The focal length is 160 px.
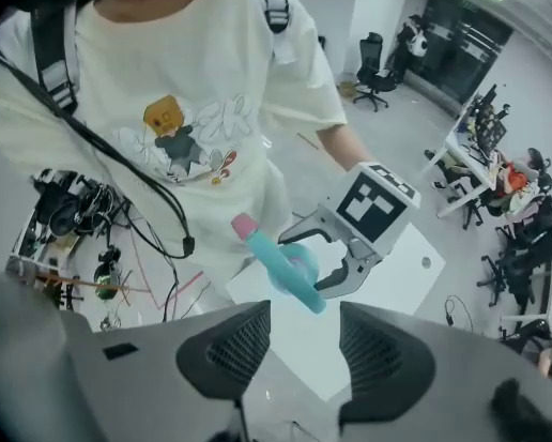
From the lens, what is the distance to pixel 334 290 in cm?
20.5

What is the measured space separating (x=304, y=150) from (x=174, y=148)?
1.886m

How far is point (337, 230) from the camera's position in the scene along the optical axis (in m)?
0.198

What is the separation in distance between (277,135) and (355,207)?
216.9 cm

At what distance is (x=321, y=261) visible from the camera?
1.938 ft

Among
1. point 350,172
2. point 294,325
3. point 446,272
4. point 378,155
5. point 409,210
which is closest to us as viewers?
point 409,210

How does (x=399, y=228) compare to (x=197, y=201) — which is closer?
(x=399, y=228)

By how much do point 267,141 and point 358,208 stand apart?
82.42 inches

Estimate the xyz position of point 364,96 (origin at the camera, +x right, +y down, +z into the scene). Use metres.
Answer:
(1.437, -2.196, 2.138)

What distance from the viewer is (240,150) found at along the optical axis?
0.267 meters

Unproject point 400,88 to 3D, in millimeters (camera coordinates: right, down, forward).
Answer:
(2899, -3370, 2586)

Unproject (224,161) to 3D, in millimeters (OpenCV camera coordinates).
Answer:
(-86, -97, 257)

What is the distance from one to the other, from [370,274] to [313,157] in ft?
5.202

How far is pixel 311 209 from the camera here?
1557mm

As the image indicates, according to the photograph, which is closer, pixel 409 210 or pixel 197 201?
pixel 409 210

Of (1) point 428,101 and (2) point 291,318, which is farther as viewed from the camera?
(1) point 428,101

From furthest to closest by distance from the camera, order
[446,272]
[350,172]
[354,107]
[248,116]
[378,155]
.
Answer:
[354,107] → [378,155] → [446,272] → [248,116] → [350,172]

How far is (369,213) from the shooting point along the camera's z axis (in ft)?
0.447

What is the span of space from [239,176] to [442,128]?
4.159 m

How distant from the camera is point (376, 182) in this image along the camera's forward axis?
0.123 metres

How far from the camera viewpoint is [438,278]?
3.617 feet

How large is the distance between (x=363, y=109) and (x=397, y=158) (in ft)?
3.799

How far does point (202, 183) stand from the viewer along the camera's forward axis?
262 mm
